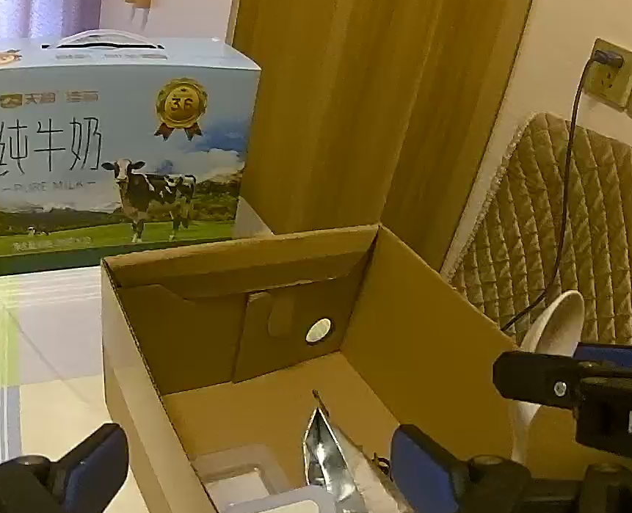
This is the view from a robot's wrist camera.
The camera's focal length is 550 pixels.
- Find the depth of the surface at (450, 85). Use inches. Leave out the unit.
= 31.8
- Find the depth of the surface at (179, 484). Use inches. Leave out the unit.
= 8.6
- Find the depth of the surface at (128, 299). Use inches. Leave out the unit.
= 12.7
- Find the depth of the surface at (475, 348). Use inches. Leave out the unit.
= 13.8
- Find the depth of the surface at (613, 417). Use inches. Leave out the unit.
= 5.2
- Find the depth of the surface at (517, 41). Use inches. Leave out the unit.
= 32.4
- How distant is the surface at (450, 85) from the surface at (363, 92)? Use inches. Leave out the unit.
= 6.5
